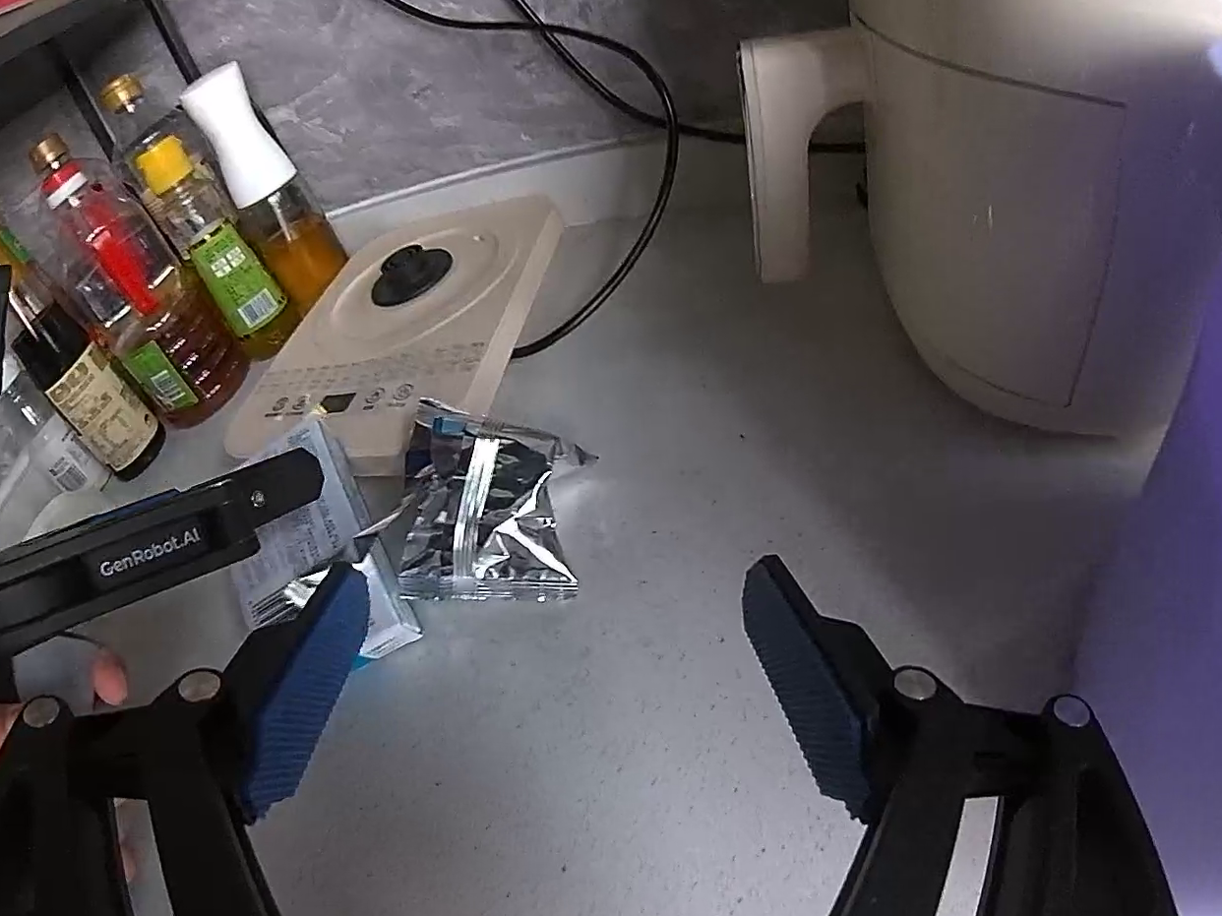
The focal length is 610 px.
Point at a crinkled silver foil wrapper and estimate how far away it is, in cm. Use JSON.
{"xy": [483, 529], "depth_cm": 20.4}
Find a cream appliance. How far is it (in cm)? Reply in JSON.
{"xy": [1019, 139], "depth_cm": 11.7}
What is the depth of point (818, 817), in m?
0.127
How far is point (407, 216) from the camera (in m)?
0.438
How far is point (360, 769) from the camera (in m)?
0.180
